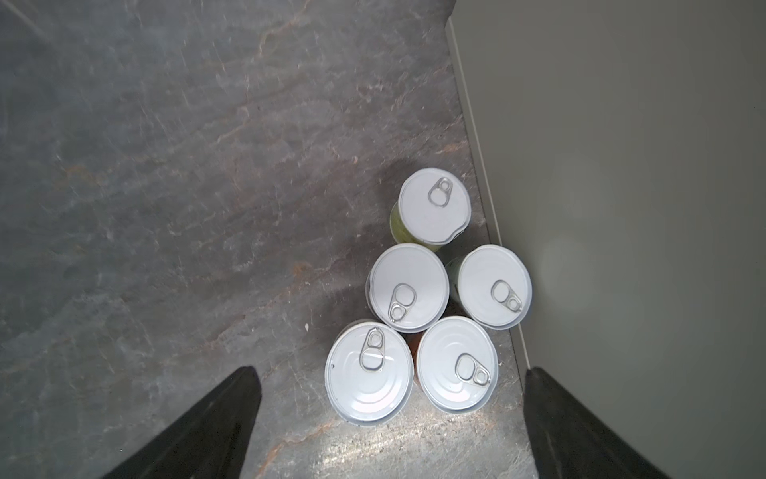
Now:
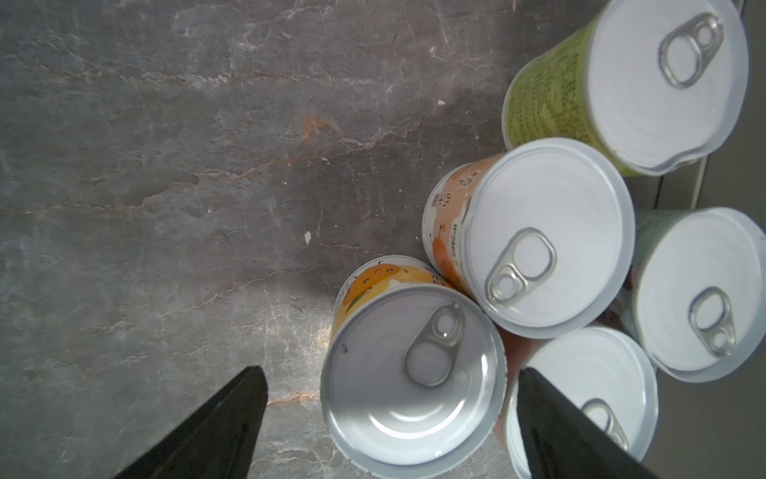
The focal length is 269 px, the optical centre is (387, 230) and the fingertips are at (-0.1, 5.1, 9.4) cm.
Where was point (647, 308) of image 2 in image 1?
[469, 300]
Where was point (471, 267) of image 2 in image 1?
[379, 309]
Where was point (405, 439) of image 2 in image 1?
[373, 403]
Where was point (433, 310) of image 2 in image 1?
[366, 333]
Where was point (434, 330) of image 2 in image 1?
[369, 341]
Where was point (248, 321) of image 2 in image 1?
[283, 387]
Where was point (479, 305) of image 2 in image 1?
[388, 325]
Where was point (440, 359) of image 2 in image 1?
[376, 354]
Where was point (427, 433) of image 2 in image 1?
[383, 396]
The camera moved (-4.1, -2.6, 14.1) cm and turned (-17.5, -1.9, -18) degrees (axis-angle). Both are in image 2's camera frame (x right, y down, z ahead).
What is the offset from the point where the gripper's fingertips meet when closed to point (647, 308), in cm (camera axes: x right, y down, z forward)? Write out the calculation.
In image 1: (469, 300)
Lens distortion: small
With the camera's turn undone = (469, 300) rotated by (17.5, 1.9, 18) degrees = (463, 240)
Parallax in x = 463 - 647 = -184 px
Pixels from centre = 463 - 387 = 76 px
Depth = (focal length × move right - pixels from centre × move ahead) / parallax = (269 × (-4.1) - 76 × 14.1) / (-184) = (-1102.9 - 1071.6) / (-184) = -2174.5 / (-184) = 11.8 cm
Right of the camera ≈ 11.4 cm
Down from the camera ≈ 3.2 cm
Offset = (right, down, depth) - fingertips = (11.4, 3.2, 11.8) - (-0.1, 5.1, 9.4) = (11.5, -1.9, 2.4) cm
Between the fingers? no
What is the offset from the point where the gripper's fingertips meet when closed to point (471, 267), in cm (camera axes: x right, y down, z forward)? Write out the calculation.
In image 1: (379, 309)
Lens distortion: small
With the camera's turn undone = (379, 309) rotated by (17.5, 1.9, 18) degrees = (377, 221)
Parallax in x = 377 - 471 = -94 px
Pixels from centre = 377 - 387 = -10 px
Depth = (focal length × move right - pixels from centre × move ahead) / parallax = (269 × (-4.1) - (-10) × 14.1) / (-94) = (-1102.9 - (-141)) / (-94) = -961.9 / (-94) = 10.2 cm
Right of the camera = (x - centre x) × depth / focal length = (471 - 387) × 10.2 / 269 = 3.2 cm
Down from the camera = (y - centre y) × depth / focal length = (267 - 230) × 10.2 / 269 = 1.4 cm
Offset = (right, down, depth) - fingertips = (3.2, 1.4, 10.2) - (-0.1, 5.1, 9.4) = (3.3, -3.7, 0.8) cm
Between the fingers? no
